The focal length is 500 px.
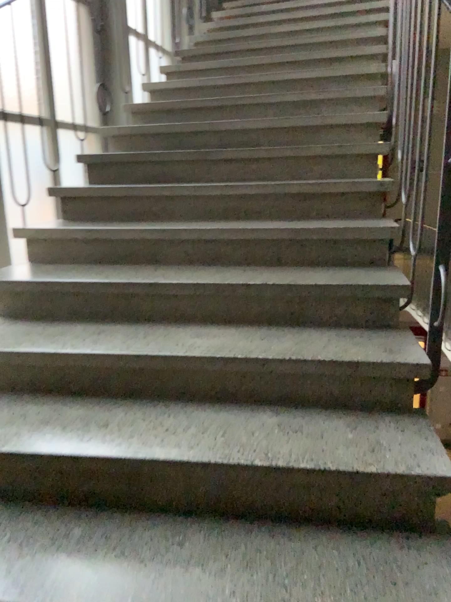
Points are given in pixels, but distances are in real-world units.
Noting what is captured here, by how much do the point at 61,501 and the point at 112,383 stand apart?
1.23 ft

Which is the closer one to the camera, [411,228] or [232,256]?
[411,228]

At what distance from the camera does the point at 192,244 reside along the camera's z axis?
6.76 ft

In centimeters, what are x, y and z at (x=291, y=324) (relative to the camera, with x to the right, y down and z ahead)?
(23, 10, 174)

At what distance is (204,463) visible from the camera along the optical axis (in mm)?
1270

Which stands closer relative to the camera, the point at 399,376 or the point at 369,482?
the point at 369,482

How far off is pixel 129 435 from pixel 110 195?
1.42m

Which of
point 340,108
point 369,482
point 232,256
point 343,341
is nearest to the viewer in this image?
point 369,482

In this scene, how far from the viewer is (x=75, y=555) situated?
3.77 ft

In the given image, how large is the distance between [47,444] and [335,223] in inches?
50.6

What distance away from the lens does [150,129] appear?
9.96 feet

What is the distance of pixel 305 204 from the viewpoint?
86.9 inches

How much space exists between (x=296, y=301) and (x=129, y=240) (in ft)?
2.55

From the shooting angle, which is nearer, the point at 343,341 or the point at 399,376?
the point at 399,376

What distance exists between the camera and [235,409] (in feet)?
4.92

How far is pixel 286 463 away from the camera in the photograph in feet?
4.06

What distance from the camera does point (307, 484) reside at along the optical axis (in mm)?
1229

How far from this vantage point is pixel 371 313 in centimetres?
169

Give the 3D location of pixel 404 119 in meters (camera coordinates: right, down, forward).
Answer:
(0.65, -0.63, 1.83)

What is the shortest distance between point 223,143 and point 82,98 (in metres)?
0.91

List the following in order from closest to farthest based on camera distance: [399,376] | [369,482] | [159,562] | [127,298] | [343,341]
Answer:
1. [159,562]
2. [369,482]
3. [399,376]
4. [343,341]
5. [127,298]

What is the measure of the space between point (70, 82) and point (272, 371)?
2342 mm

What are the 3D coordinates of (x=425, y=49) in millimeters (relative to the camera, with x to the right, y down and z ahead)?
(655, -799, 1641)
